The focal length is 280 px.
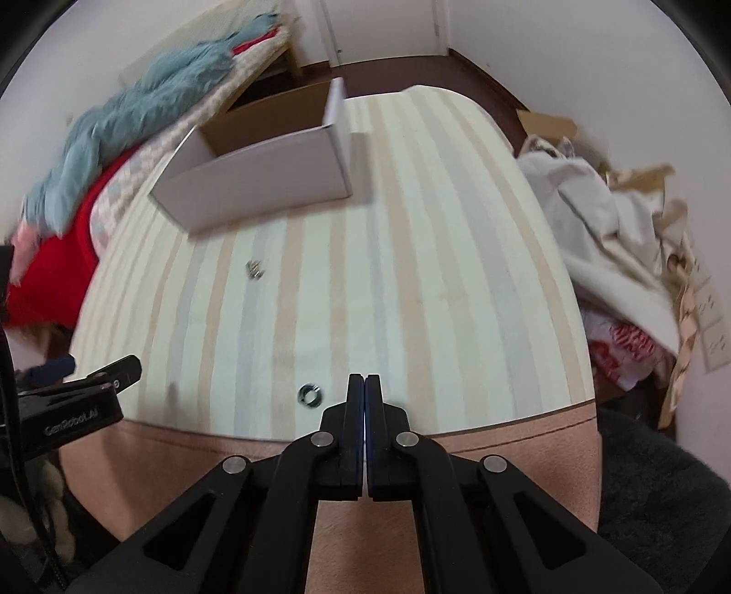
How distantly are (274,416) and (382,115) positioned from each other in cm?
33.6

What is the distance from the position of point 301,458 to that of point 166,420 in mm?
174

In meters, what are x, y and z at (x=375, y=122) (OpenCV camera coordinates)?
(0.014, -0.221, 0.277)

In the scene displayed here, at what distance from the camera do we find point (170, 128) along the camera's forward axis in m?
0.475

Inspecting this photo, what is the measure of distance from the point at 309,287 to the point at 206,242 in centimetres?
13.1

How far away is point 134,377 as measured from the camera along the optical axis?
0.141m

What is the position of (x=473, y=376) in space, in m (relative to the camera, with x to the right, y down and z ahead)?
(0.062, 0.037, 0.149)

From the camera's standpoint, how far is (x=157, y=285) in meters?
0.228

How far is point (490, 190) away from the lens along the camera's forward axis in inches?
8.02

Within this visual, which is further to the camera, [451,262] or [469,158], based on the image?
[469,158]

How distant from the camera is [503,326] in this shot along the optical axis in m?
0.157

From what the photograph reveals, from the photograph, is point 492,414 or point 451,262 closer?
point 492,414

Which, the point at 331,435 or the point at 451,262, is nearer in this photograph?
the point at 331,435

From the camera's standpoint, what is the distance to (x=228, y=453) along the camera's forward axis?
0.151 metres

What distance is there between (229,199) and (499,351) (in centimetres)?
23.8

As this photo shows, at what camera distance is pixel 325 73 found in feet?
5.029

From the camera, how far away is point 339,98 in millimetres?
194
